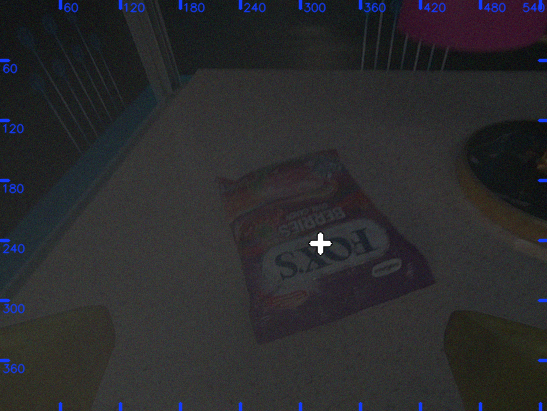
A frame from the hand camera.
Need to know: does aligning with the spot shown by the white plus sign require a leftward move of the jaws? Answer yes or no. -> No.
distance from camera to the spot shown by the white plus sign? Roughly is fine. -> 25 cm.
